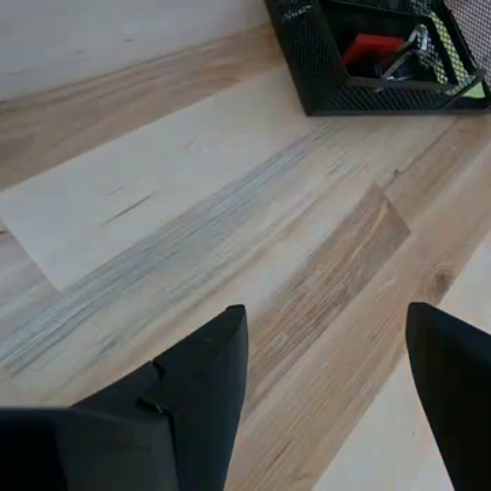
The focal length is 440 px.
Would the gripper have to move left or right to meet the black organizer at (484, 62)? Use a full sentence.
From the hand's current position, the black organizer at (484, 62) is to the right.
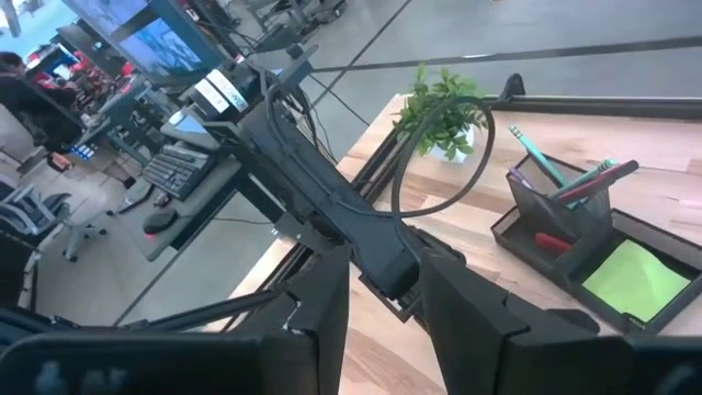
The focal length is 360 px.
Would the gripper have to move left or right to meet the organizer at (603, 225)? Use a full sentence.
From the hand's current position, the organizer at (603, 225) is to the right.
